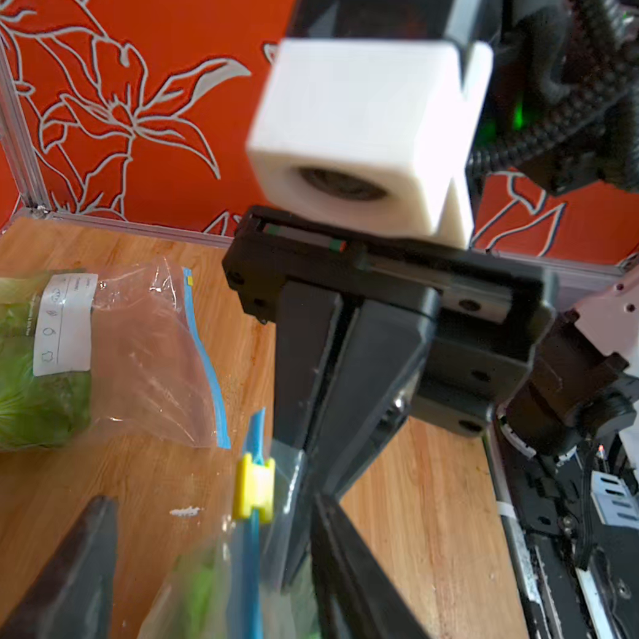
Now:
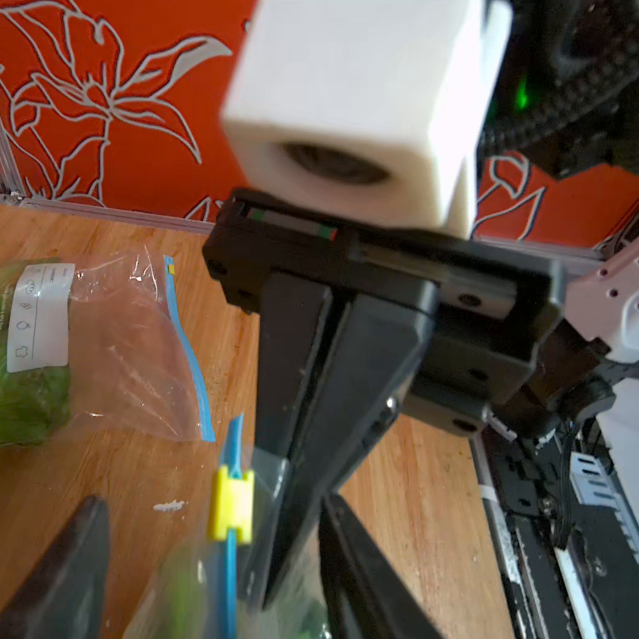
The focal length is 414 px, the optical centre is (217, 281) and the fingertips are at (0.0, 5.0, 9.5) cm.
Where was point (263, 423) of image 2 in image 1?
[280, 419]
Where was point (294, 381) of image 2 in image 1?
[308, 379]
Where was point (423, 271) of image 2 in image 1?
[425, 278]
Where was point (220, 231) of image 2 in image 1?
[238, 245]
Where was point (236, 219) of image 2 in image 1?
[253, 233]
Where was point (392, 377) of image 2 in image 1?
[398, 376]
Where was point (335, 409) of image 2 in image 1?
[346, 405]
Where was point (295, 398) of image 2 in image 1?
[309, 394]
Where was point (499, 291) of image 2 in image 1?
[496, 297]
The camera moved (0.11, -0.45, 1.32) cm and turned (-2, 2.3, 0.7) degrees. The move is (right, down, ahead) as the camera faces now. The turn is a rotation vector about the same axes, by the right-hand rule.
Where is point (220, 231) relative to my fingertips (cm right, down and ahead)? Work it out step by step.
Same point in image 1: (238, 245)
Lens distortion: small
Without the rotation = (238, 245) rotated by (2, -2.3, -0.7) degrees = (221, 230)
Disparity in x = 221 − 220 = 1 px, too small to triangulate
Estimated depth ≈ 14.7 cm
Right of the camera ≈ 0.1 cm
Down from the camera ≈ -1.6 cm
From the fingertips = (right, down, depth) − fingertips = (0.1, -1.6, 14.7) − (0.0, 5.0, 9.5) = (0.1, -6.6, 5.2) cm
Between the fingers? no
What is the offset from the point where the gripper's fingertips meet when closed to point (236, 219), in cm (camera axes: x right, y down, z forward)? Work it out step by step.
Same point in image 1: (253, 233)
Lens distortion: small
Without the rotation = (253, 233) rotated by (2, -2.3, -0.7) degrees = (236, 218)
Disparity in y = 218 − 219 = -1 px, too small to triangulate
Estimated depth ≈ 14.7 cm
Right of the camera = (x − centre x) × depth ÷ focal length = (236 − 217) × 14.7 ÷ 414 = 0.7 cm
Down from the camera = (y − centre y) × depth ÷ focal length = (219 − 281) × 14.7 ÷ 414 = -2.2 cm
From the fingertips = (right, down, depth) − fingertips = (0.7, -2.2, 14.7) − (0.0, 5.0, 9.5) = (0.7, -7.2, 5.2) cm
Between the fingers? no
